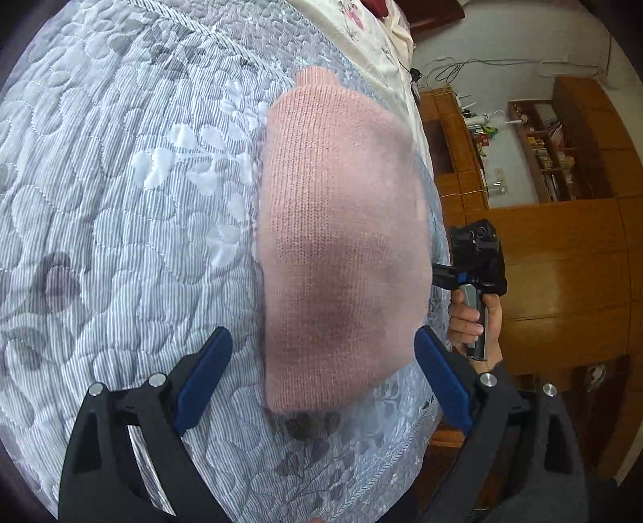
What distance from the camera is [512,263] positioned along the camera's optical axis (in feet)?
4.14

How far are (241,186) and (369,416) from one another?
0.810ft

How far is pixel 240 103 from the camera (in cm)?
15.8

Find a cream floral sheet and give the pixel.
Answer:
(373,36)

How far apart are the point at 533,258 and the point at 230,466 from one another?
1.78m

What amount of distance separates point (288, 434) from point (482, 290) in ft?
1.11

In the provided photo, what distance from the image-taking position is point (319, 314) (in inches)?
5.89

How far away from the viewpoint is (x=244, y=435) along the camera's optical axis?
0.12 m

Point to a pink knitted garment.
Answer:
(342, 225)

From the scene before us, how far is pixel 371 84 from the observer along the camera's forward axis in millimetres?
344

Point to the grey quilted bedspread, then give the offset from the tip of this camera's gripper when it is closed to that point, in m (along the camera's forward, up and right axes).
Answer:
(120, 200), offset (-0.039, 0.067, -0.103)

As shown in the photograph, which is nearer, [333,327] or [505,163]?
[333,327]

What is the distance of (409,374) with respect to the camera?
302mm

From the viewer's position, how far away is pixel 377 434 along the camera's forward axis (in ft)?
0.75

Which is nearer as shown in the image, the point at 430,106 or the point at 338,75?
the point at 338,75

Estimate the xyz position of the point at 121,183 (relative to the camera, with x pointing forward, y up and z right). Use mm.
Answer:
(92, 42, -105)

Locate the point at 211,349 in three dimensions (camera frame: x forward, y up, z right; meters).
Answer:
(0.100, -0.038, -0.051)

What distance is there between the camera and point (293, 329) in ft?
0.47

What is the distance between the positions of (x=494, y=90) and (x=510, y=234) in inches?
57.56

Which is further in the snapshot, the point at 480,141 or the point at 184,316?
the point at 480,141
